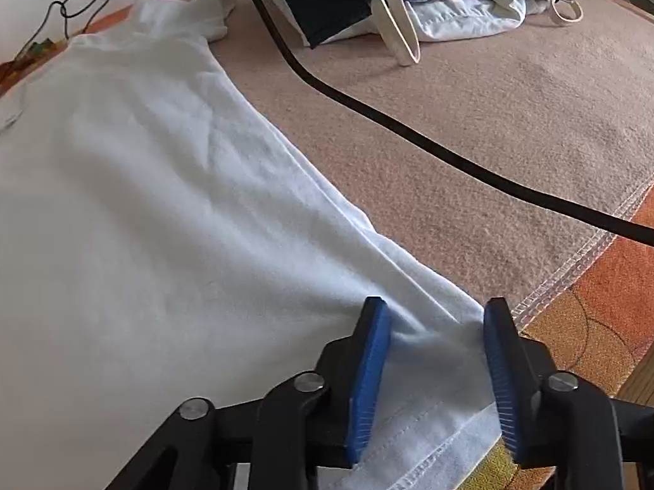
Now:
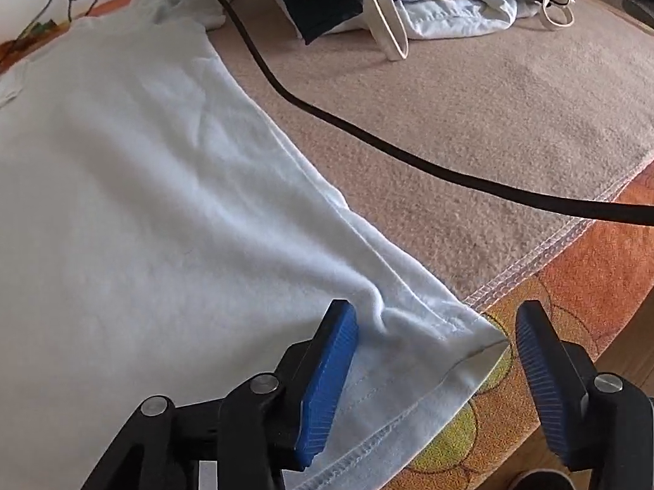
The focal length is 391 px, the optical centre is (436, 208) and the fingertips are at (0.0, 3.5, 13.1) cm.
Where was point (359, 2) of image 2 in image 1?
[367, 4]
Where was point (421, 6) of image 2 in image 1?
[430, 7]
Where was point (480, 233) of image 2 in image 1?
[511, 248]
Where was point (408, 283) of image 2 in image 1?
[443, 305]
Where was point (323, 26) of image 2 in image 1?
[330, 30]
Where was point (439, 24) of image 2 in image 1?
[449, 26]
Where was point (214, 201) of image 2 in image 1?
[229, 227]
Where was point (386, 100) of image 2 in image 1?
[401, 109]
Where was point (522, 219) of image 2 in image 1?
[552, 230]
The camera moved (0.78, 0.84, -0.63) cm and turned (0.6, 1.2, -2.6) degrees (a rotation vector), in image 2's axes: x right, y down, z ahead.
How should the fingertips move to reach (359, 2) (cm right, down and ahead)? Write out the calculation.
Same point in image 1: (367, 4)
Lens distortion: too large to triangulate
Estimated depth ≈ 23.1 cm
Right of the camera ≈ -5.1 cm
Down from the camera ≈ -13.7 cm
From the fingertips = (right, down, depth) - fingertips = (-5.1, -13.7, 23.1) - (0.0, 3.5, 13.1) = (-5.1, -17.2, 10.0) cm
Between the fingers? no
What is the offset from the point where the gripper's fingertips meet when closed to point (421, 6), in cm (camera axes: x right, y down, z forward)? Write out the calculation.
Same point in image 1: (430, 7)
Lens distortion: too large to triangulate
Estimated depth ≈ 27.1 cm
Right of the camera ≈ -1.1 cm
Down from the camera ≈ -15.5 cm
From the fingertips = (right, down, depth) - fingertips = (-1.1, -15.5, 27.1) - (0.0, 3.5, 13.1) = (-1.1, -19.0, 14.0) cm
Between the fingers? no
